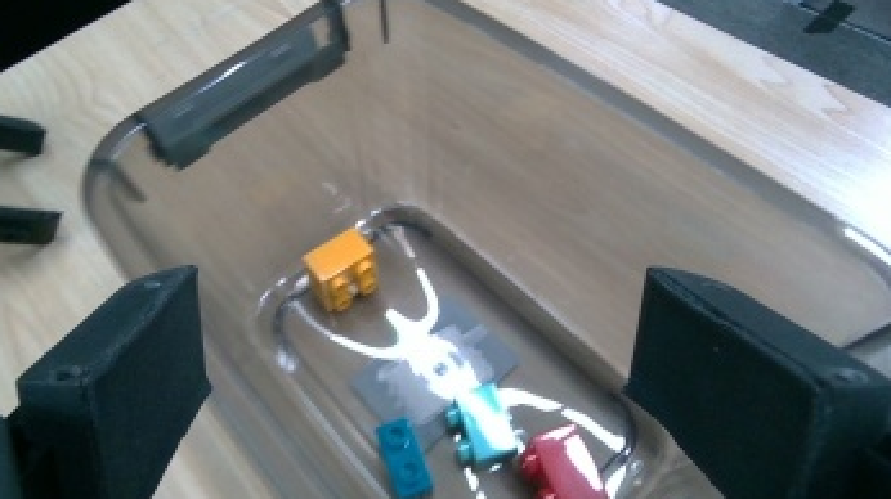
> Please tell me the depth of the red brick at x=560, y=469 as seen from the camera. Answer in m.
0.220 m
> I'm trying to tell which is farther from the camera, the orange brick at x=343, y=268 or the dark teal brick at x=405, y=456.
The orange brick
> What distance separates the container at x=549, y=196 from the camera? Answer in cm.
24.1 cm
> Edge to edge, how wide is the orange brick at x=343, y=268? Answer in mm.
35 mm
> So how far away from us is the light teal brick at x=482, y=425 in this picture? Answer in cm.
24.5 cm
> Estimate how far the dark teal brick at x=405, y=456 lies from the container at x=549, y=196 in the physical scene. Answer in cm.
12.7 cm
